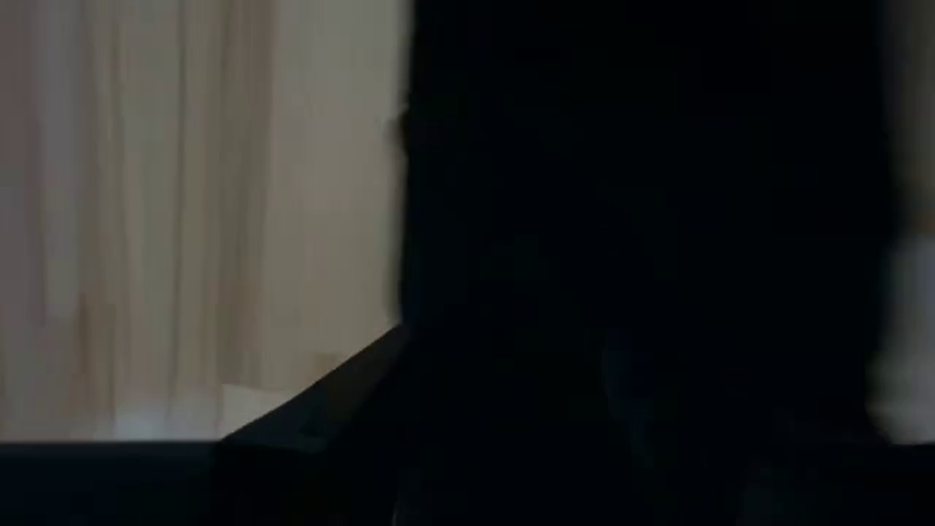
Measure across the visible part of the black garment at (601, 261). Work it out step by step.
Actual size ≈ 17.2 cm
Opposite edges: (403, 261), (886, 261)
Size in the image = 886 - 403 = 483 px
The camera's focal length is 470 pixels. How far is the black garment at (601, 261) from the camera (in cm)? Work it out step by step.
Distance = focal length * actual size / size in the image = 470 * 17.2 / 483 = 16.7 cm
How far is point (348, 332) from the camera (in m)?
0.214
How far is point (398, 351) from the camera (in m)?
0.089
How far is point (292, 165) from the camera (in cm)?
21.3
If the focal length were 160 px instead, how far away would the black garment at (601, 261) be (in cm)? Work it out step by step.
Distance = focal length * actual size / size in the image = 160 * 17.2 / 483 = 5.7 cm
